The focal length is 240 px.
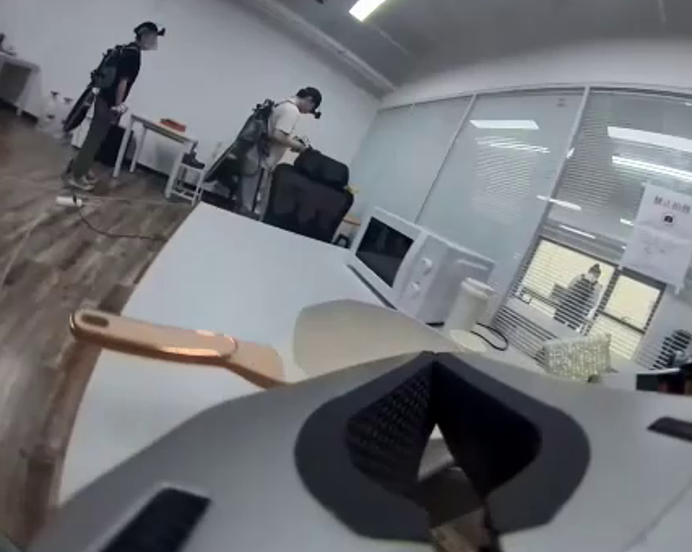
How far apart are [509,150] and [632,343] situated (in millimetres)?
1472

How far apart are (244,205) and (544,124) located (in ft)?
7.769

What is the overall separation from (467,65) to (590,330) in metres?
2.816

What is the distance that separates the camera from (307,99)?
188.7 cm

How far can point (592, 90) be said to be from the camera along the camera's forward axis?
2.444 ft

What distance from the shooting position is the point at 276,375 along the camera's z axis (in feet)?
0.787

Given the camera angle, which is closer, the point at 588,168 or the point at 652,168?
the point at 652,168

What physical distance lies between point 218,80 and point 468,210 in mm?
3640

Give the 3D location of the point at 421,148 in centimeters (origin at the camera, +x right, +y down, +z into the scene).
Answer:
(72.2, -131.4, 220.6)

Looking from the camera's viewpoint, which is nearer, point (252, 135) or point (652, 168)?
point (652, 168)

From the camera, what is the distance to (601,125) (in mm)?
730

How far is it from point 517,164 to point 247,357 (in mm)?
1784

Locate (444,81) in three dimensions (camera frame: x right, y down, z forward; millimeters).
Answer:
(991, -2233, 2098)

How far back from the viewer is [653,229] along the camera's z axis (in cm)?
53.4

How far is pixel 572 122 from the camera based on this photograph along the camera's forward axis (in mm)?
898

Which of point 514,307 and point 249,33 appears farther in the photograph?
point 249,33

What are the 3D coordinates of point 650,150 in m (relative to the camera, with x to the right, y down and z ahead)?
(1.513, -0.602, 0.497)

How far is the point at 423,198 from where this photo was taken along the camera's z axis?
6.634 feet

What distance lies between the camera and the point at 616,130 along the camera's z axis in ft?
2.146

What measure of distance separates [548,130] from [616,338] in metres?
1.381

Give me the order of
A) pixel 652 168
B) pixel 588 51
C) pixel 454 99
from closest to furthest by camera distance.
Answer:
pixel 652 168 < pixel 588 51 < pixel 454 99

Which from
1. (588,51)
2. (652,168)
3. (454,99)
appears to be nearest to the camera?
(652,168)

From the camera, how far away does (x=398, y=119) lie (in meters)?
2.761
